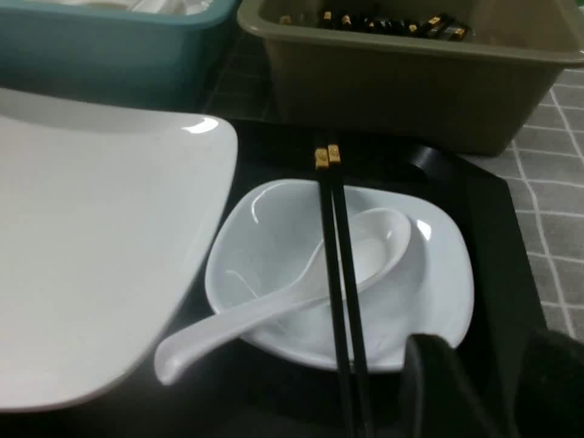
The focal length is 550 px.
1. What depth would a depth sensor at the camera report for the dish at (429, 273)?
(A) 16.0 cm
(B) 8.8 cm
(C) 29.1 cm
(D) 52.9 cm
C
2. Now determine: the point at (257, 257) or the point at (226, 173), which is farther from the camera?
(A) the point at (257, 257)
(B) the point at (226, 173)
B
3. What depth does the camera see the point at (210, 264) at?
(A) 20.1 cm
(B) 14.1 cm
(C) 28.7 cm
C
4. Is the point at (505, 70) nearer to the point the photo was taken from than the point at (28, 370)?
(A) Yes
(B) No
B
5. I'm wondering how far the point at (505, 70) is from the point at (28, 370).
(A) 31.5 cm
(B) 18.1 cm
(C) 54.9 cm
A
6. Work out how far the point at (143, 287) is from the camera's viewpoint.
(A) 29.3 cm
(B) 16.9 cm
A
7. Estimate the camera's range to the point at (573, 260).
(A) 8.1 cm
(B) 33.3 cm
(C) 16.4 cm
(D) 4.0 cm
B
